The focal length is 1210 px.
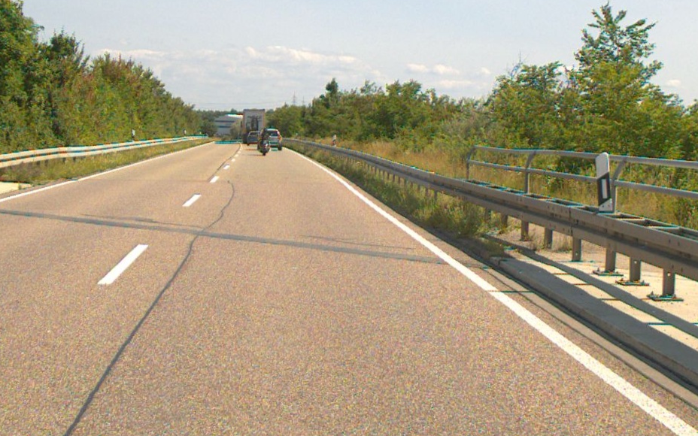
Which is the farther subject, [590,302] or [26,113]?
[26,113]

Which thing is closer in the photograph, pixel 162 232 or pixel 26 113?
pixel 162 232

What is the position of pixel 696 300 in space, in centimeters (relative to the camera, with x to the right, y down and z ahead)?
(307, 69, 1094)

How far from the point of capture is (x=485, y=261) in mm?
14894

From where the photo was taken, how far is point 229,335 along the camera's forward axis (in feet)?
30.0

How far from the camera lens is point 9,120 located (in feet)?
151

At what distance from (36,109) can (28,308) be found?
4356cm

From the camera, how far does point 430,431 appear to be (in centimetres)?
637

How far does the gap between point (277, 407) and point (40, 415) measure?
1292 millimetres

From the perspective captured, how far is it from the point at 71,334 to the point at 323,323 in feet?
6.59

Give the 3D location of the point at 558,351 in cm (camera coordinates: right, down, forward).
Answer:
(148, 90, 873)

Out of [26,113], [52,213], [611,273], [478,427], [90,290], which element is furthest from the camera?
[26,113]

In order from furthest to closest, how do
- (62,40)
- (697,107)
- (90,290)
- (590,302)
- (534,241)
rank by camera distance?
(62,40) → (697,107) → (534,241) → (90,290) → (590,302)

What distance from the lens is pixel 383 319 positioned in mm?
10141

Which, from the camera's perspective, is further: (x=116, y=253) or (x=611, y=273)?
(x=116, y=253)

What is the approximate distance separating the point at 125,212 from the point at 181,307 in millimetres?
12250

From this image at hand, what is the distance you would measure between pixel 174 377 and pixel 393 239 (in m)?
10.4

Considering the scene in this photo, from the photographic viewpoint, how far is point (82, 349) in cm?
847

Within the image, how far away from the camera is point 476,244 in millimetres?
16350

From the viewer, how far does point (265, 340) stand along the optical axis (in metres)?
8.93

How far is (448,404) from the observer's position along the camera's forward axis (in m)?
7.04

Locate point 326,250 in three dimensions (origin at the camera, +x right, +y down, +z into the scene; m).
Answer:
(-0.29, 0.40, 15.94)

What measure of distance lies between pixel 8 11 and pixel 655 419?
39.9m
